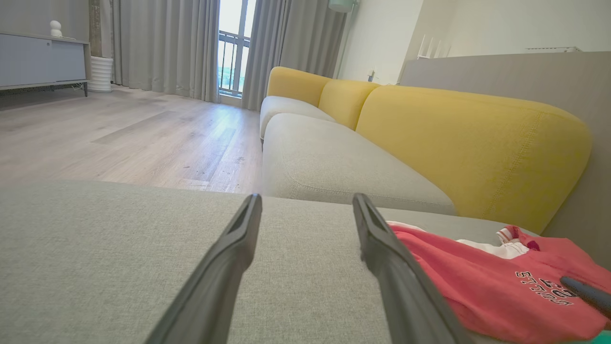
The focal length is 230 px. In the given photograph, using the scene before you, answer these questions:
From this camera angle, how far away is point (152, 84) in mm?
3134

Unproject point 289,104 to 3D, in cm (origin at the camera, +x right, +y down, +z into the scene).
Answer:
(-12.5, -63.9, 193.0)

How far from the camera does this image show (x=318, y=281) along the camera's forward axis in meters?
0.239

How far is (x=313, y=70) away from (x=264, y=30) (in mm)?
851

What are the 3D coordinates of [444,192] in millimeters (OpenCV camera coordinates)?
(488, 37, 810)

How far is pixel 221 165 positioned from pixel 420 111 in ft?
3.598

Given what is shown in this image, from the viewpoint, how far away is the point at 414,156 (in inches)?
39.61

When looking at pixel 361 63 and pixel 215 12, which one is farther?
pixel 215 12

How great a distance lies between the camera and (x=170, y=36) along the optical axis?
2.955m

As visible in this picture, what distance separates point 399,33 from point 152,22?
9.844 feet

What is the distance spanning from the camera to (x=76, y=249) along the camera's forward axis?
0.217 meters

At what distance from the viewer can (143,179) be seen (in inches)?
41.48

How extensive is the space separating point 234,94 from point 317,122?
264.3cm

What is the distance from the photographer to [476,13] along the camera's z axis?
1474 mm

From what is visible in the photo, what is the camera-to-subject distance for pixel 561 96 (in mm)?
769

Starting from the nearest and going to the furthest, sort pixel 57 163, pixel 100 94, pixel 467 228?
pixel 467 228
pixel 57 163
pixel 100 94

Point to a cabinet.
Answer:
[38, 59]

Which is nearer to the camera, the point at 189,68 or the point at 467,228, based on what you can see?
the point at 467,228

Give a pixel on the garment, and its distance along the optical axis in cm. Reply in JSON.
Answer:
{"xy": [487, 282], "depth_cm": 22.3}
